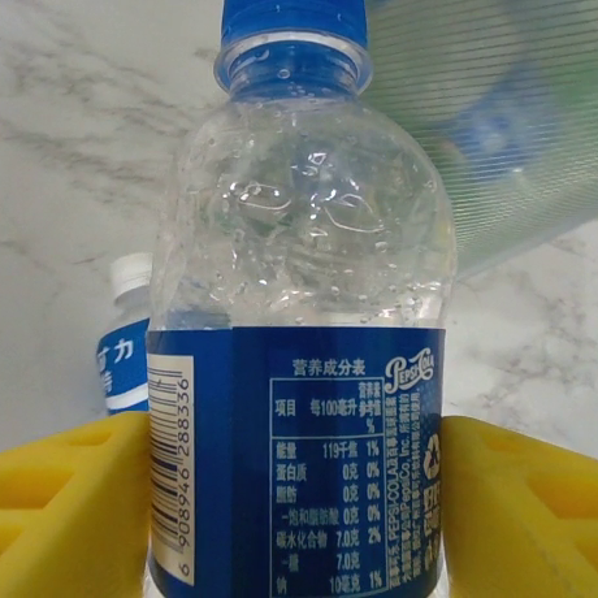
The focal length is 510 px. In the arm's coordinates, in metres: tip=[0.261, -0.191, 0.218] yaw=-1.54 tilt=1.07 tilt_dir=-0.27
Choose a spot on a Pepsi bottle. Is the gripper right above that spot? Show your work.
Pepsi bottle: at (306, 365)
Going straight down, the gripper lands at: (295, 442)
Offset right in the image ≈ -0.013 m, ignoring height (the point only appears right of the landing spot because of the viewpoint)
Offset up in the image ≈ 0.005 m
Image right, in the arm's axes = (cos(yaw), sin(yaw)) = (cos(-1.54), sin(-1.54)) = (0.031, -1.000)
Image up, in the arm's axes = (-sin(yaw), cos(yaw)) = (1.000, 0.031)
Move = offset right × image right + offset up × image up = -0.013 × (0.031, -1.000) + 0.005 × (1.000, 0.031) = (0.005, 0.013) m
Goal = tip + move = (0.261, -0.191) + (0.005, 0.013) = (0.266, -0.178) m
Length of the move = √(0.005² + 0.013²) = 0.014 m
Lined up (within 0.02 m)? 0.014 < 0.02, so yes
